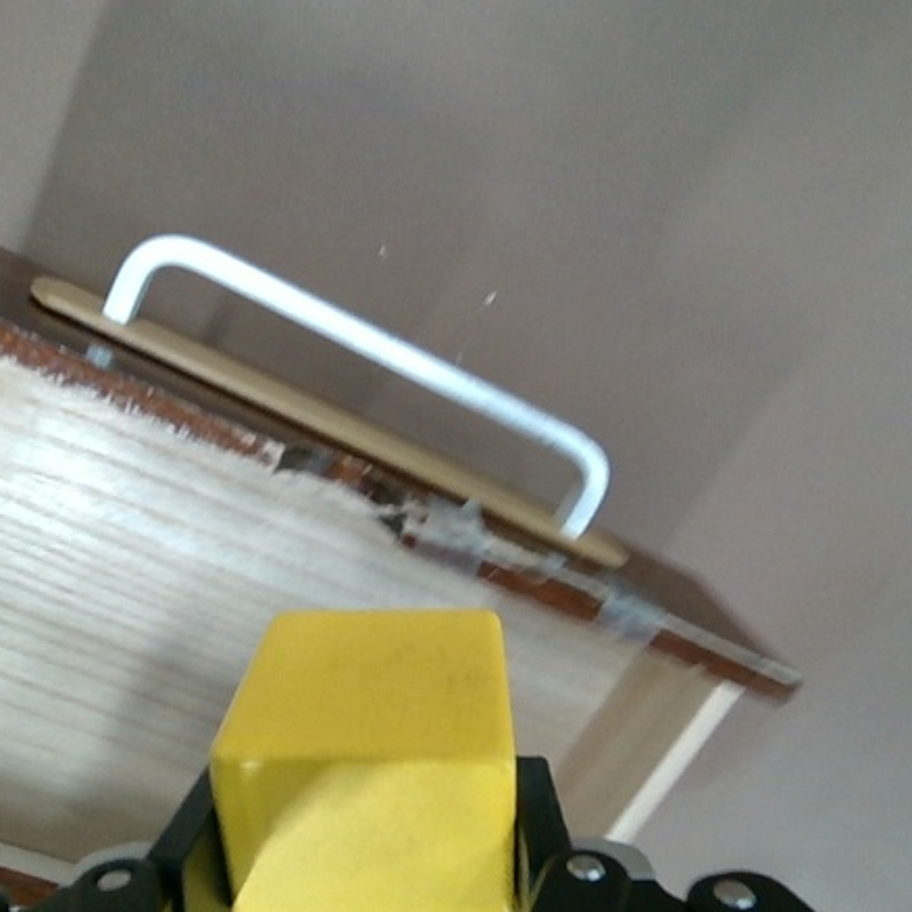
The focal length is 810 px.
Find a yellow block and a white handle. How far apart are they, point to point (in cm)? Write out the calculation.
Yellow block: pixel (365, 744), depth ≈ 13.0 cm
White handle: pixel (161, 250), depth ≈ 22.7 cm
Gap in the image plane ≈ 12.8 cm
Depth gap = 22.7 - 13.0 = 9.7 cm
Distance = √(gap in the image plane² + depth gap²) = √(12.8² + 9.7²) = 16.1 cm
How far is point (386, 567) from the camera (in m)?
0.305
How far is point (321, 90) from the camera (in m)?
0.340
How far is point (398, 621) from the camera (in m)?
0.168
